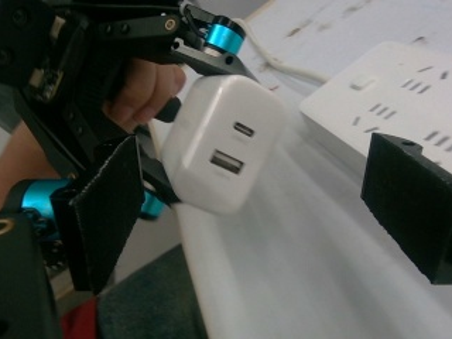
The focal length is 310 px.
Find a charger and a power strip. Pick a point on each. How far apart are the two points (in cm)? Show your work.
Charger: pixel (228, 126), depth: about 10.4 cm
Power strip: pixel (441, 100), depth: about 17.2 cm
Difference across the image: about 12.2 cm
Depth difference = 17.2 - 10.4 = 6.8 cm
Distance = sqrt(difference across the image^2 + depth difference^2) = sqrt(12.2^2 + 6.8^2) = 14.0 cm
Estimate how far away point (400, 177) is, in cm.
9.2
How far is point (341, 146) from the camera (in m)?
0.201
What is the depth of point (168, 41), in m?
0.140
